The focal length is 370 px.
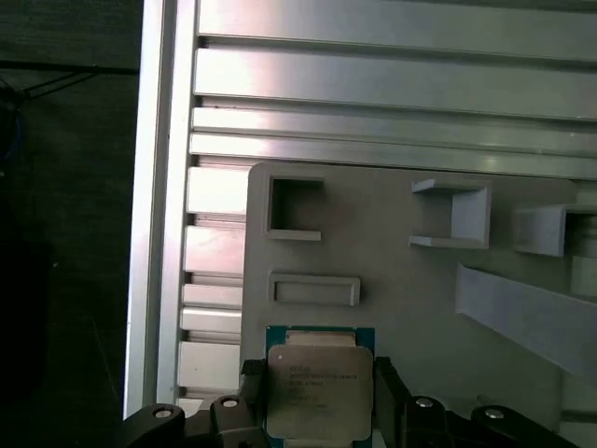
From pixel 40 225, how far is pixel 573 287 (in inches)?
50.23

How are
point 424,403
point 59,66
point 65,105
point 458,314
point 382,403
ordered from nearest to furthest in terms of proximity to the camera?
point 424,403 < point 382,403 < point 458,314 < point 59,66 < point 65,105

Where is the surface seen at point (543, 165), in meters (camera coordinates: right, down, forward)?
(0.167, -0.042, 0.248)

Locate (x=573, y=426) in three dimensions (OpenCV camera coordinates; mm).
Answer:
(191, 137, 254)

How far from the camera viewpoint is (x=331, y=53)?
0.829ft

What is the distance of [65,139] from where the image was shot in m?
1.09

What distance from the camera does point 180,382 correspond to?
0.25 meters

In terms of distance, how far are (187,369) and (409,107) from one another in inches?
9.21

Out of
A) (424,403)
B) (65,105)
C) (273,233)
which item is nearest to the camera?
(424,403)

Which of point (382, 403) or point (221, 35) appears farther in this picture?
point (221, 35)

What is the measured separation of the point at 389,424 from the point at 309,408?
40 millimetres

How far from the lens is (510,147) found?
0.25 metres

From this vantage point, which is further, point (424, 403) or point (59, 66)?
point (59, 66)

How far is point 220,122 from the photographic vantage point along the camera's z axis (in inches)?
9.84

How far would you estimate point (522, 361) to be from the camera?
24.6cm

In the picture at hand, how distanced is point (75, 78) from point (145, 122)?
95.9cm

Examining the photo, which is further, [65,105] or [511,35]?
[65,105]

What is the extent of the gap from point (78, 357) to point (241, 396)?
1.20 m

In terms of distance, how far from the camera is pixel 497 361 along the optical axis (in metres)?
0.25

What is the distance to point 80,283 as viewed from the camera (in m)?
1.09

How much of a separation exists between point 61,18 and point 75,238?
2.146 ft

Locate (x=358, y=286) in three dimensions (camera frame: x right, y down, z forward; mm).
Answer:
(39, 36, 232)

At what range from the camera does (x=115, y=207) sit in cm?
109.1
